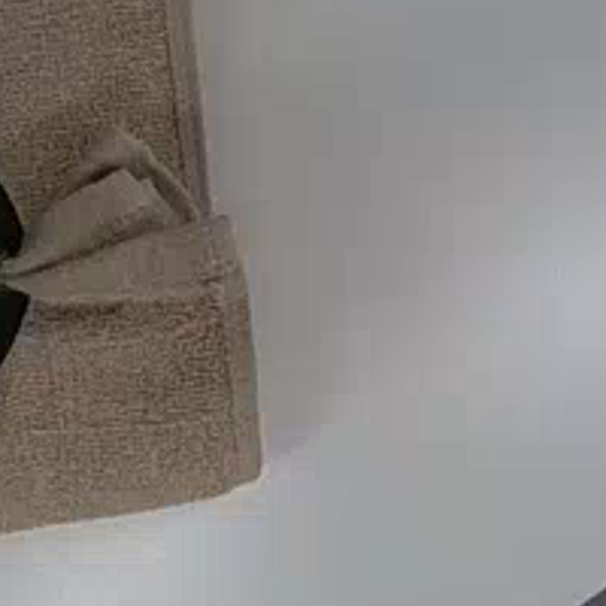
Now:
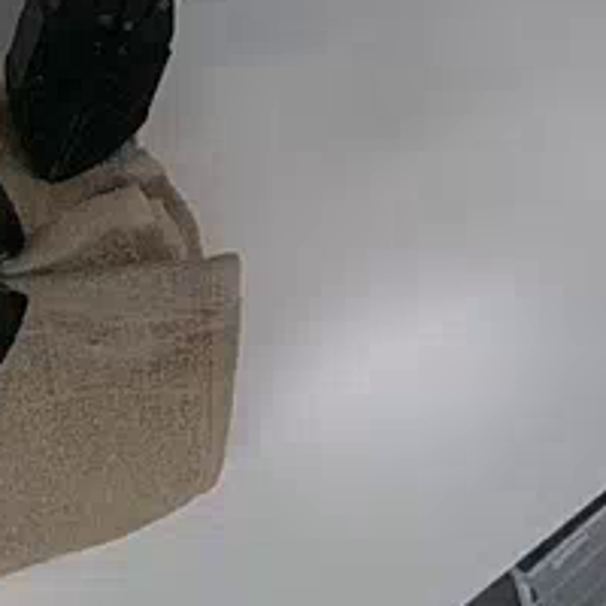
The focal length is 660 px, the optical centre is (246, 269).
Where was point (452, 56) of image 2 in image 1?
out of view
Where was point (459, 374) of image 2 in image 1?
out of view
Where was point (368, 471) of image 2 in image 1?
out of view
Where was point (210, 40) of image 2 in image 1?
out of view
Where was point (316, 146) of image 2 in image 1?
out of view
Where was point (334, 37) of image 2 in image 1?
out of view
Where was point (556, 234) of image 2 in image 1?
out of view
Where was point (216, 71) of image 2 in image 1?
out of view
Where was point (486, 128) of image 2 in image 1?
out of view
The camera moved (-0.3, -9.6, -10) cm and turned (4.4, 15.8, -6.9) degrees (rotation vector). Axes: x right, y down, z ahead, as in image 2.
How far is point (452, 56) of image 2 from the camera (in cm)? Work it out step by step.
Same point in image 1: out of view, so can't triangulate
Depth by eye ≈ 38.5 cm
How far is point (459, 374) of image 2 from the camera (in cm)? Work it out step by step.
Same point in image 1: out of view, so can't triangulate
Depth by eye ≈ 44.0 cm
